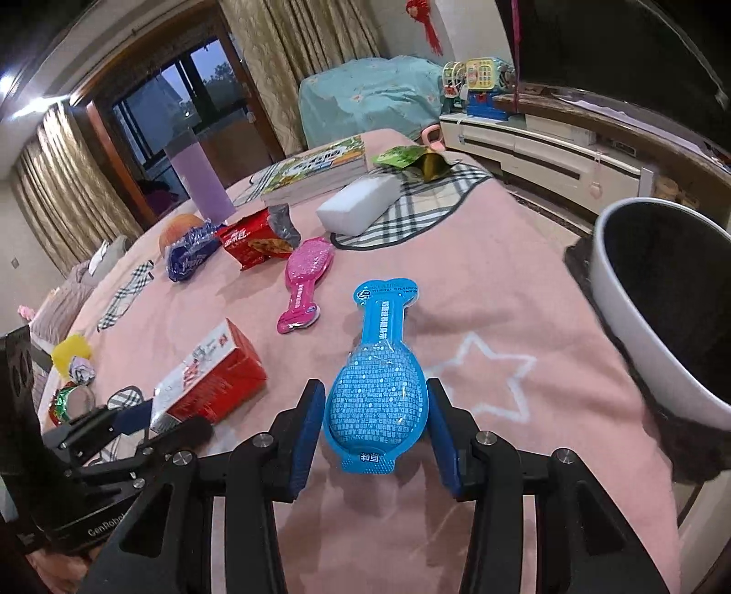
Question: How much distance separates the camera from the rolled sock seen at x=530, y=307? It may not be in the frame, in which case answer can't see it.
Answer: can't see it

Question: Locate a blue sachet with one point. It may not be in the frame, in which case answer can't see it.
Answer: x=377, y=392

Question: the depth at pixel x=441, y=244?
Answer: 20.8 cm.

